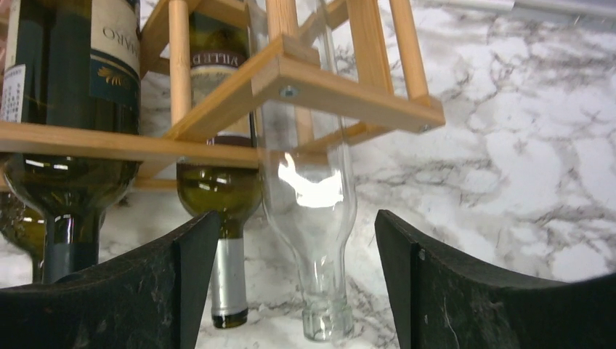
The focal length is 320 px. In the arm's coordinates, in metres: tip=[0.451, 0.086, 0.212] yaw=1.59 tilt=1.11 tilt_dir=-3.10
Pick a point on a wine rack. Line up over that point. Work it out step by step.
Wine rack: pixel (341, 87)
Where the gripper would land: (305, 225)
Gap right in the image: about 0.021 m
Gap up in the image: about 0.050 m
Image right, in the arm's axes = (cos(yaw), sin(yaw)) = (cos(1.59), sin(1.59)) = (-0.019, 1.000)
Image up, in the arm's axes = (-sin(yaw), cos(yaw)) = (-1.000, -0.019)
Move = gap right * image right + gap up * image up = 0.021 * (-0.019, 1.000) + 0.050 * (-1.000, -0.019) = (-0.050, 0.020) m
Goal = tip + move = (0.451, 0.086) + (-0.050, 0.020) = (0.401, 0.106) m
Distance to move = sqrt((-0.050)^2 + 0.020^2) = 0.054 m
Already lined up (within 0.02 m)? 0.054 >= 0.02, so no
